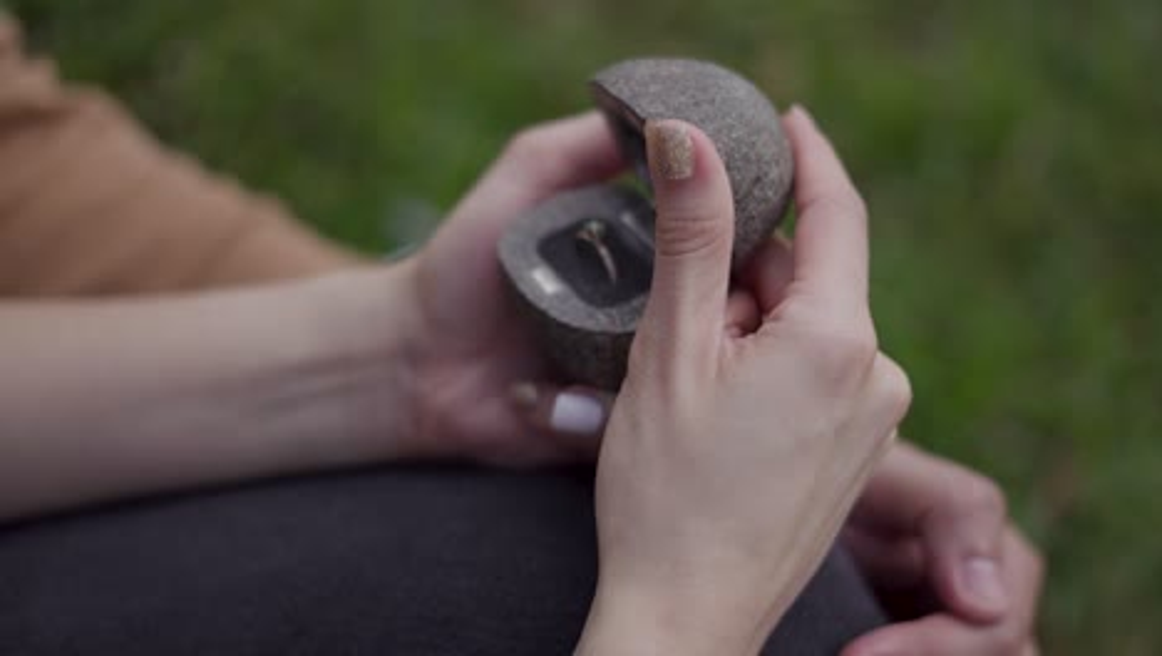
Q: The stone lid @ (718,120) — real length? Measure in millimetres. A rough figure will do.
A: 60
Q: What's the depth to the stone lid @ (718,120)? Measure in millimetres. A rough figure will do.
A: 532
